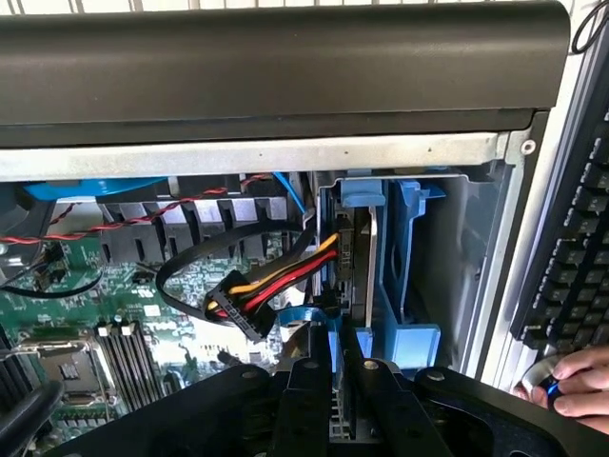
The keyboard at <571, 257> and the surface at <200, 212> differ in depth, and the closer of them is the surface at <200, 212>.
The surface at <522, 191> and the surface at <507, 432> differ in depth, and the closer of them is the surface at <507, 432>.
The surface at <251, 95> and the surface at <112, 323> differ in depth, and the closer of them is the surface at <251, 95>.
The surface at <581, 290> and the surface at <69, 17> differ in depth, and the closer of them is the surface at <69, 17>.
